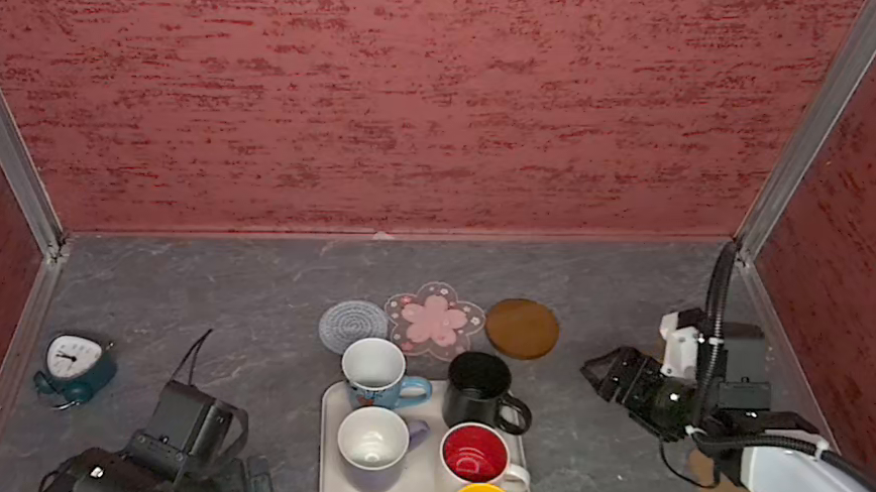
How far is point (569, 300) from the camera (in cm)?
116.1
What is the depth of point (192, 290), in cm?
116.1
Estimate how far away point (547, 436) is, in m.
1.006
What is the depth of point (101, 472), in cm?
54.4
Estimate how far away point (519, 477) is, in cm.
89.5
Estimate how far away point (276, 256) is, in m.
1.220
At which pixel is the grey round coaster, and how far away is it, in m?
(342, 324), 1.119 m
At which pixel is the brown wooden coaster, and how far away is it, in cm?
(523, 329), 111.7 cm
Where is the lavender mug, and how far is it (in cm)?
(374, 444), 97.3 cm
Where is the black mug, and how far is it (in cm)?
(476, 380), 95.4 cm
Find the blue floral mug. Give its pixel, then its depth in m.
(372, 366), 1.002 m
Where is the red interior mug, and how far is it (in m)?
(472, 452), 0.956 m
